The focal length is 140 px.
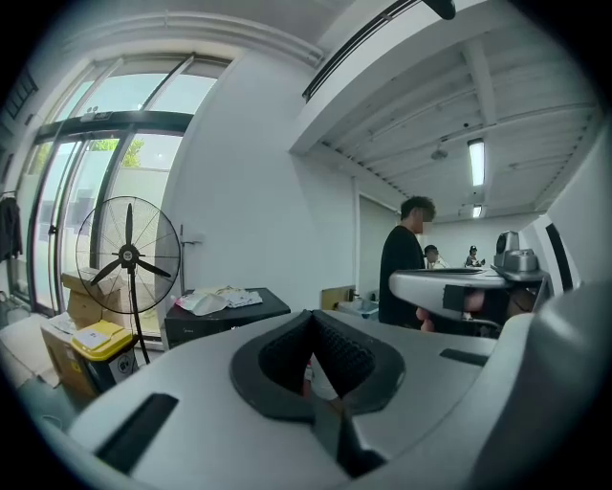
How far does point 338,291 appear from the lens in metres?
1.876

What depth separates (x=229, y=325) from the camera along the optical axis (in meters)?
0.521

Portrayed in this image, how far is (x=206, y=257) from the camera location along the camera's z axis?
1.082 meters

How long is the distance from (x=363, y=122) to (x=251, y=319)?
6.856 ft

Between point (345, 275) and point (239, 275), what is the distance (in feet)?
4.625

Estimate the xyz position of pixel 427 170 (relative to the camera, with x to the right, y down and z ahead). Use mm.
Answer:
(2174, -1320, 2026)

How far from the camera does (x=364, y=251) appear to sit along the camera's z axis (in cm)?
249.6

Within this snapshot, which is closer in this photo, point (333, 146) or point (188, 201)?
point (188, 201)

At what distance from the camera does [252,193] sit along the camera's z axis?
1327 millimetres

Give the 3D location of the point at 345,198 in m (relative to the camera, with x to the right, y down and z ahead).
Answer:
(0.556, -0.670, 2.080)

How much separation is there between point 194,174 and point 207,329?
126.5 centimetres

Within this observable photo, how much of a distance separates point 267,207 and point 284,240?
0.388 metres

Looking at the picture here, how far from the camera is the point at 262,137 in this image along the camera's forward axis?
54.03 inches

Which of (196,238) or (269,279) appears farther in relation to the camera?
(269,279)

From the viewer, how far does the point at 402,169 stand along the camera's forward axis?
7.192 feet

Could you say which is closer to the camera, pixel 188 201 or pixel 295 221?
pixel 188 201

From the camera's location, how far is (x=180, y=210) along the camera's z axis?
3.163 feet

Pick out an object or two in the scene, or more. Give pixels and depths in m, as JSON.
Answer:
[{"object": "machine", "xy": [225, 322], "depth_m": 0.513}]
